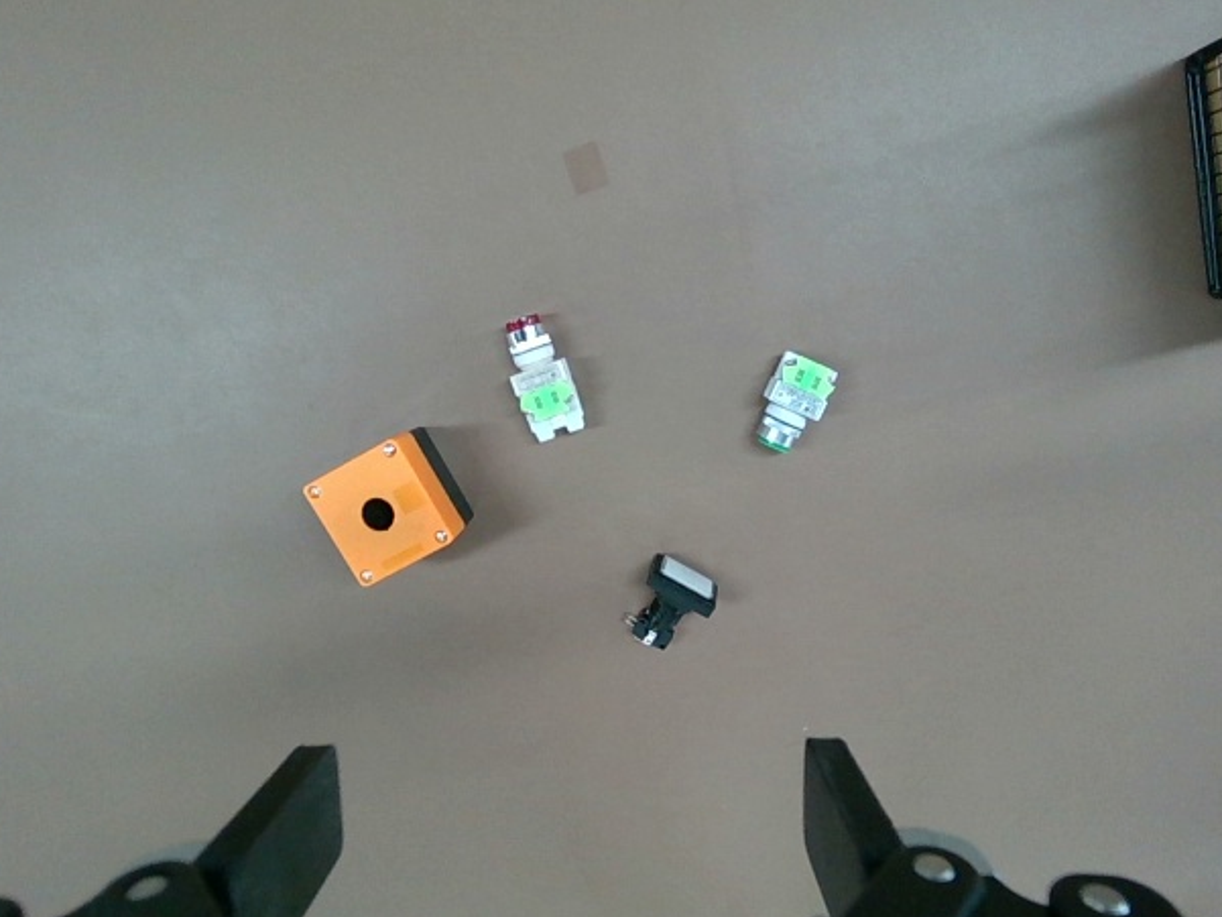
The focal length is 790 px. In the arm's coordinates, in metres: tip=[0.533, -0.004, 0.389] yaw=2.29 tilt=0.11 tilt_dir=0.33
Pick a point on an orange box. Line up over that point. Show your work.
Orange box: pixel (391, 505)
Going straight down, the gripper lands at: (635, 442)
Error right in the picture ≈ -0.155 m
Error up in the picture ≈ -0.029 m
Picture right, in the arm's axes = (cos(yaw), sin(yaw)) = (cos(2.29), sin(2.29)) = (-0.659, 0.752)
Picture up, in the arm's axes = (-sin(yaw), cos(yaw)) = (-0.752, -0.659)
Move = error right × picture right + error up × picture up = -0.155 × (-0.659, 0.752) + (-0.029) × (-0.752, -0.659) = (0.124, -0.097) m
Target = tip + move = (0.533, -0.004) + (0.124, -0.097) = (0.657, -0.101) m
Length of the move = √(0.124² + (-0.097)²) = 0.157 m
Already lined up (within 0.02 m)? 0.157 ≥ 0.02, so no
